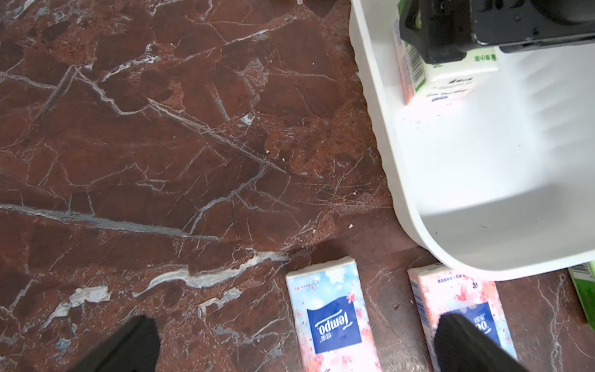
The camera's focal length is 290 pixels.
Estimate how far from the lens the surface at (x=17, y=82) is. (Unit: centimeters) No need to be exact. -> I'd estimate 26 cm.
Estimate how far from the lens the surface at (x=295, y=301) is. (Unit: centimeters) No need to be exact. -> I'd estimate 21 cm.
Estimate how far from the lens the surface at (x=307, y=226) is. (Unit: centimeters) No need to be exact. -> I'd estimate 24 cm.
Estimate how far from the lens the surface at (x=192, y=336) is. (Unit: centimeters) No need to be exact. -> I'd estimate 23 cm.
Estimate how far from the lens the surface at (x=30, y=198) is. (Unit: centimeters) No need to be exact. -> I'd estimate 25 cm.
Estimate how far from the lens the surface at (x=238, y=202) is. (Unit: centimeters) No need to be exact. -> I'd estimate 25 cm.
